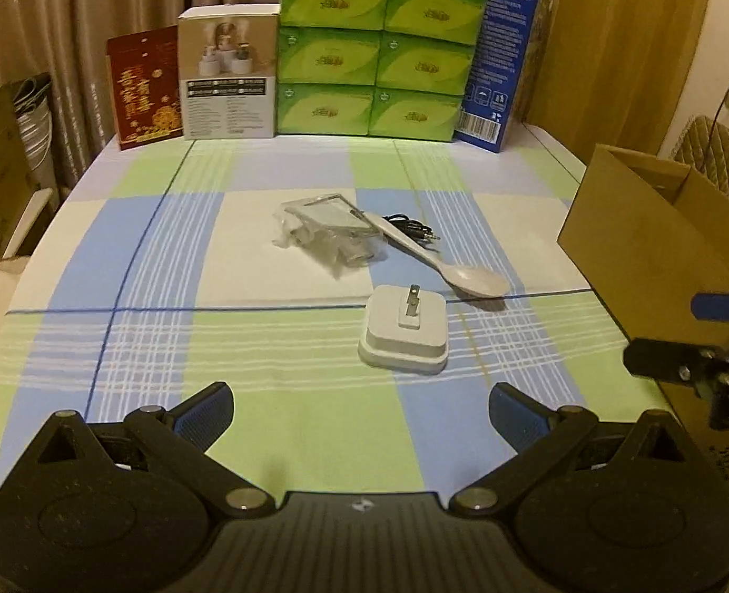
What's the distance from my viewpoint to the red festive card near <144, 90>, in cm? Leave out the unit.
41.1
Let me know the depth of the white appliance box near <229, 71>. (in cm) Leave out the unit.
42.8
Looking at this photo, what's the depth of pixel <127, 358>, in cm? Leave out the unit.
24.9
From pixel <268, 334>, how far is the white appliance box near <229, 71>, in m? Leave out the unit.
0.365
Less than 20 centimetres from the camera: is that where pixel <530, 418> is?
Yes.
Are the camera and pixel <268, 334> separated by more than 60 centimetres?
No.
